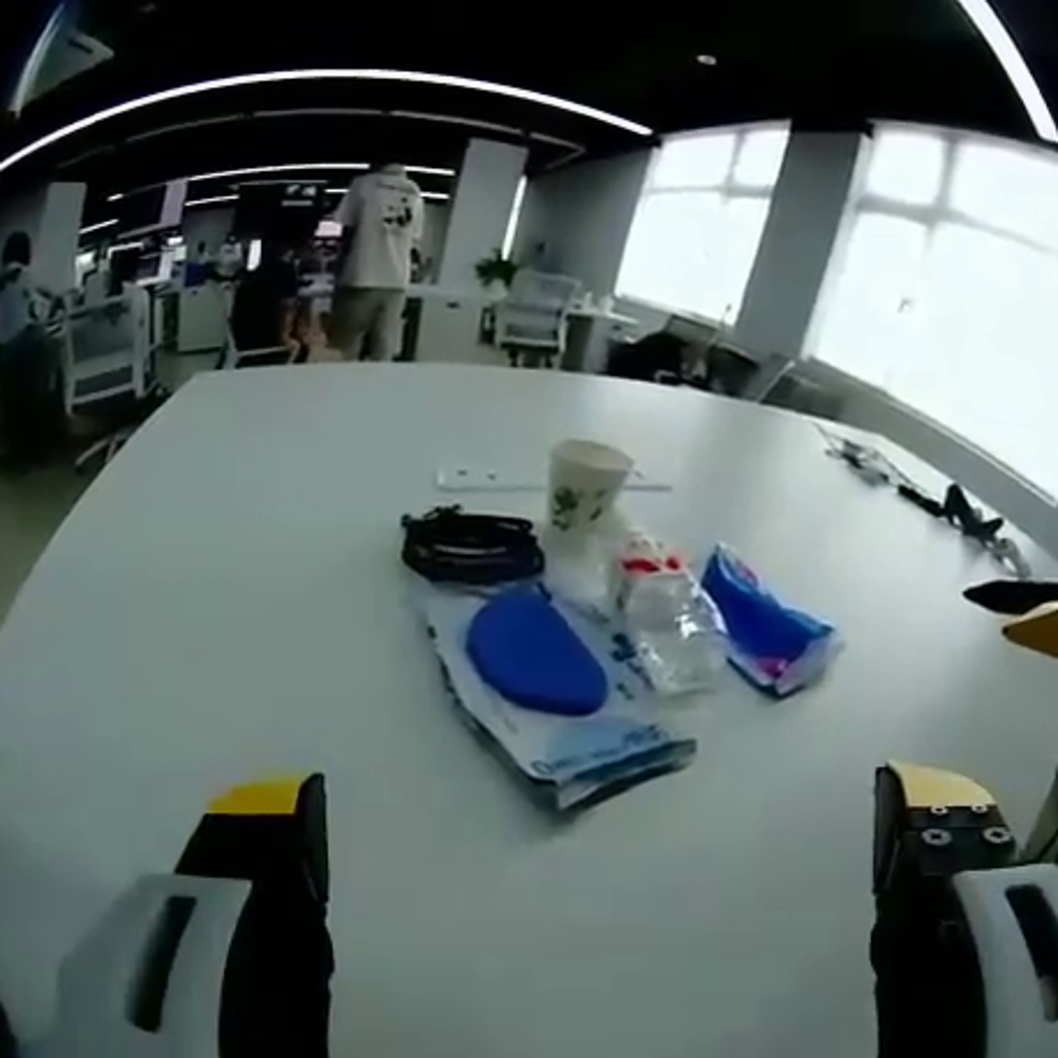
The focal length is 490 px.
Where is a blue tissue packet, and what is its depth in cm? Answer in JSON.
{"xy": [781, 647], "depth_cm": 35.7}
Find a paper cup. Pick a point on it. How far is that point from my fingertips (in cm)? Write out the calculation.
Where the fingertips would meet: at (577, 758), depth ≈ 12.4 cm
Paper cup: at (587, 472), depth ≈ 40.0 cm
Forward = object depth − fingertip depth = 40.0 − 12.4 = 27.6 cm
Right of the fingertips ≈ 0.3 cm
Down from the fingertips ≈ -13.1 cm
Straight-line distance = √(forward² + right² + down²) = √(27.6² + 0.3² + (-13.1)²) = 30.6 cm
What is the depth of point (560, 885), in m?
0.194
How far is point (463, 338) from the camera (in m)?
2.837
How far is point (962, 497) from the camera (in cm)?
92.4
